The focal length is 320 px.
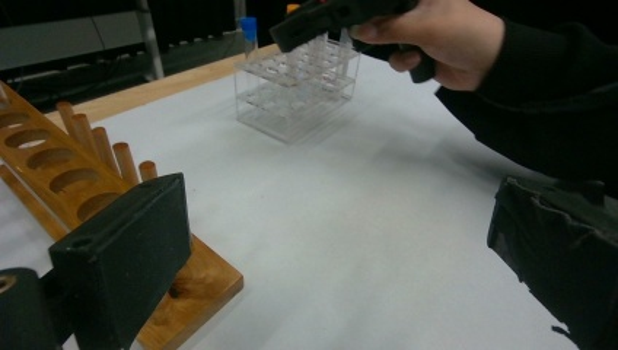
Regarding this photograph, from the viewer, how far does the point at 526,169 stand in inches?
14.20

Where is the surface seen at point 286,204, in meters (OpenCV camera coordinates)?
(-0.021, 0.027, 0.289)

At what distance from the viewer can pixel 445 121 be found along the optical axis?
0.43 meters

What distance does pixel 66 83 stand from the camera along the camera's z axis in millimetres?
1700

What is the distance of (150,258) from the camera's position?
0.07 meters

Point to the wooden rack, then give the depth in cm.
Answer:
(66, 175), 17.4 cm

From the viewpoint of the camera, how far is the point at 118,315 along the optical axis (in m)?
0.06

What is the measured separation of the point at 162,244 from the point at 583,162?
364 mm

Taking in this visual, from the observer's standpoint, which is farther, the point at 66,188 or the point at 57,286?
the point at 66,188

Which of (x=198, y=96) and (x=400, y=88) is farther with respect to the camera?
(x=400, y=88)

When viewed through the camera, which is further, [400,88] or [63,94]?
[63,94]

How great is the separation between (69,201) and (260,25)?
58.73 inches

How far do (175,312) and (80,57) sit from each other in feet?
7.21

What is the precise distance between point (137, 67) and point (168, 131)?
6.209 feet

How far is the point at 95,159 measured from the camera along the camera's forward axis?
185 millimetres

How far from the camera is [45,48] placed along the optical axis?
4.432ft

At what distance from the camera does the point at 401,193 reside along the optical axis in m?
0.31

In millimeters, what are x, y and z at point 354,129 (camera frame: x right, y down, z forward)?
(58, -59, 401)
